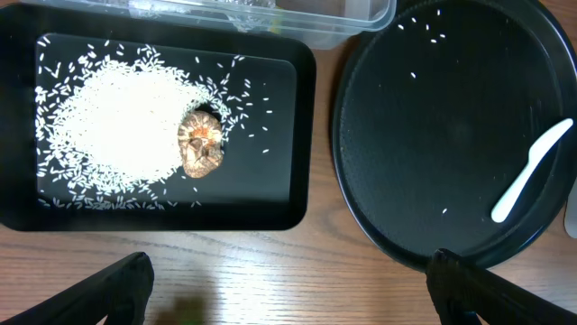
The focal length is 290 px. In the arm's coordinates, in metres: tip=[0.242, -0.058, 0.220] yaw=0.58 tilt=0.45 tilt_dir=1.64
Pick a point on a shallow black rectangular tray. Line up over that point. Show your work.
Shallow black rectangular tray: at (253, 192)
Spot straight below the gripper: (241, 178)
Gap right in the image ~ 0.014 m
Gap up in the image ~ -0.015 m
Image right, in the arm's axes = (cos(yaw), sin(yaw)) = (cos(0.58), sin(0.58)) = (0.836, 0.548)
Image up, in the arm's axes = (-sin(yaw), cos(yaw)) = (-0.548, 0.836)
Move = gap right * image right + gap up * image up = 0.014 * (0.836, 0.548) + (-0.015) * (-0.548, 0.836) = (0.020, -0.005) m
Goal = tip + move = (0.242, -0.058) + (0.020, -0.005) = (0.262, -0.063) m
Length of the move = sqrt(0.020**2 + (-0.005)**2) = 0.021 m
Lined up already (within 0.02 m)? 0.021 >= 0.02, so no
